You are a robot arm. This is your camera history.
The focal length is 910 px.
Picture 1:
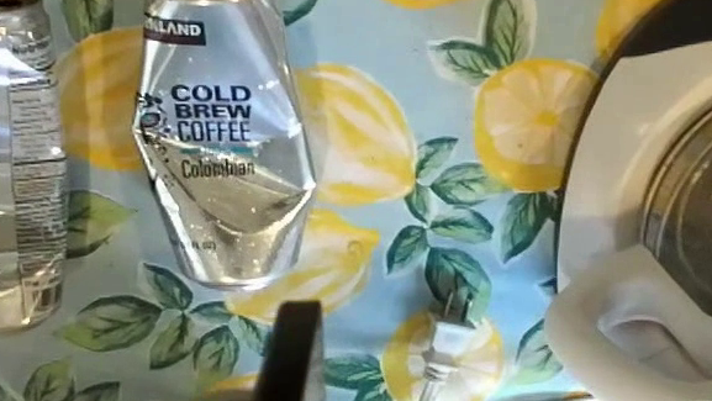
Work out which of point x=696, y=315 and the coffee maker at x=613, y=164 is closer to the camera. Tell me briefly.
point x=696, y=315
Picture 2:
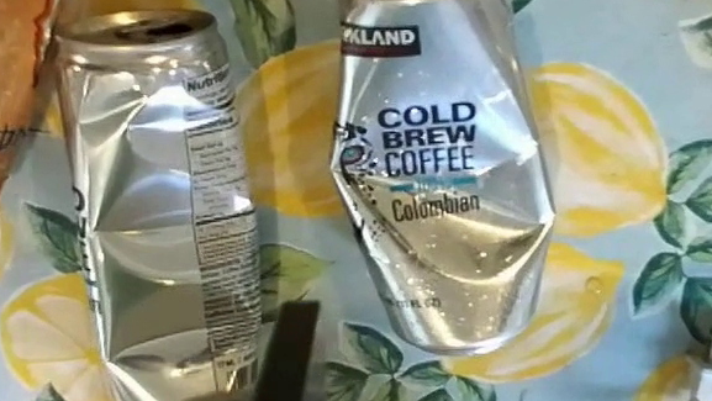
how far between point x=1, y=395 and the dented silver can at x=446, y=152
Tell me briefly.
It comes to 23.0 centimetres.
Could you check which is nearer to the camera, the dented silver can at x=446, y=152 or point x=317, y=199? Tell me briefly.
The nearer one is the dented silver can at x=446, y=152.
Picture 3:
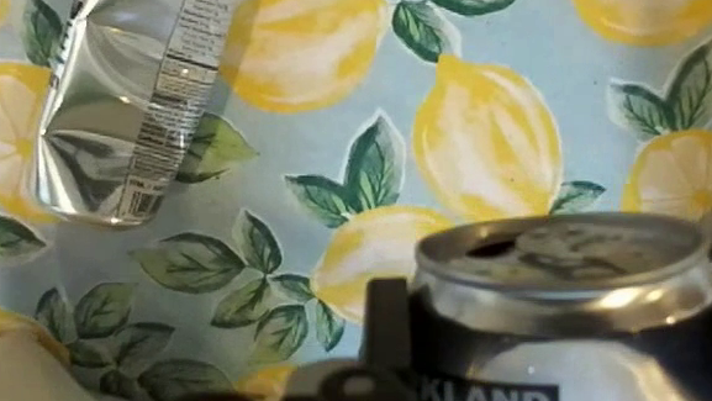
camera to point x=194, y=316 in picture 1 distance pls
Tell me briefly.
I'd say 49.7 centimetres.
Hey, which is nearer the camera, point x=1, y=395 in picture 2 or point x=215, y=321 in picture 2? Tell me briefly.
Going with point x=215, y=321 in picture 2.
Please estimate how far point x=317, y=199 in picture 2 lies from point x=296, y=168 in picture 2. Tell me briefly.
It's about 1.6 centimetres.
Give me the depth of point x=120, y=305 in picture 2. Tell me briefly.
Approximately 33.4 centimetres.
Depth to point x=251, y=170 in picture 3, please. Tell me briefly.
It's 44.3 centimetres away.
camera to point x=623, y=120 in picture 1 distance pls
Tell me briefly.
I'd say 44.4 centimetres.
